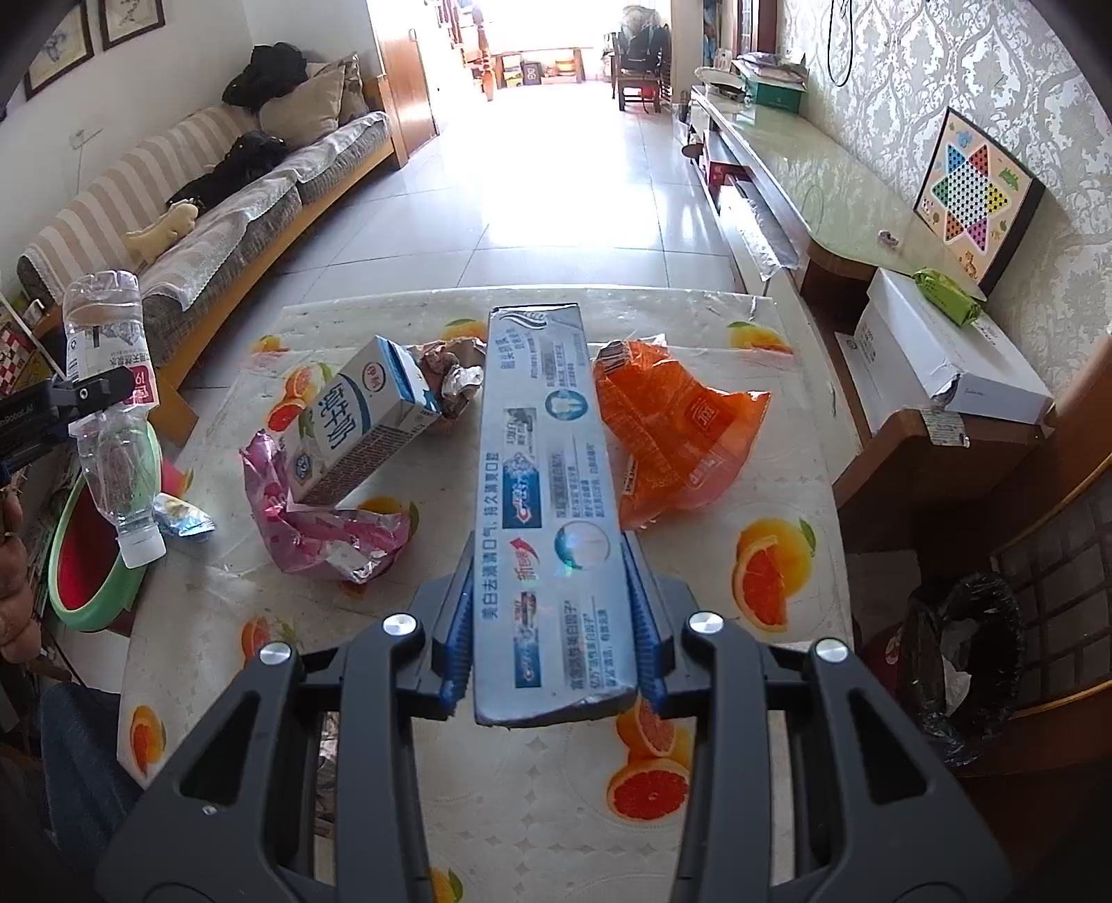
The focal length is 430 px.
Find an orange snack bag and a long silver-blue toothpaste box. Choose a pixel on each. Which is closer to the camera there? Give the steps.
Orange snack bag: pixel (666, 431), depth ≈ 23.6 cm
Long silver-blue toothpaste box: pixel (549, 501), depth ≈ 10.5 cm
Compare the depths: 10.5 < 23.6
Answer: long silver-blue toothpaste box
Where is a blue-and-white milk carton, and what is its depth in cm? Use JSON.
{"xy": [361, 424], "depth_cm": 22.0}
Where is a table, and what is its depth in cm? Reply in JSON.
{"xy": [785, 487], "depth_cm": 24.6}
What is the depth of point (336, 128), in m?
1.434
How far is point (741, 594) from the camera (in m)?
0.212
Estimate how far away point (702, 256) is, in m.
1.172
